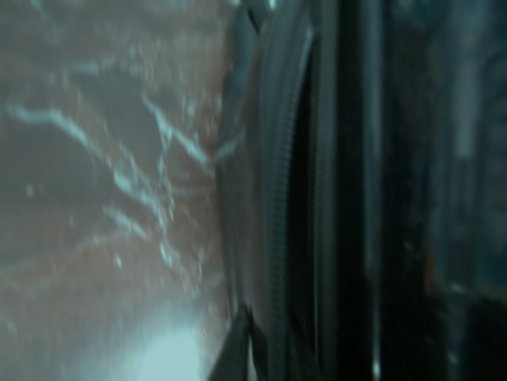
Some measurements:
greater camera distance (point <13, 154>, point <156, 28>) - Point <156, 28>
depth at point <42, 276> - 129 millimetres
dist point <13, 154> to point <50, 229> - 43 millimetres
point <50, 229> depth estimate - 130 millimetres
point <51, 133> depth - 129 millimetres
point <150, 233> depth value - 150 millimetres
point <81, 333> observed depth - 136 millimetres
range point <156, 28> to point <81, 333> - 191 millimetres
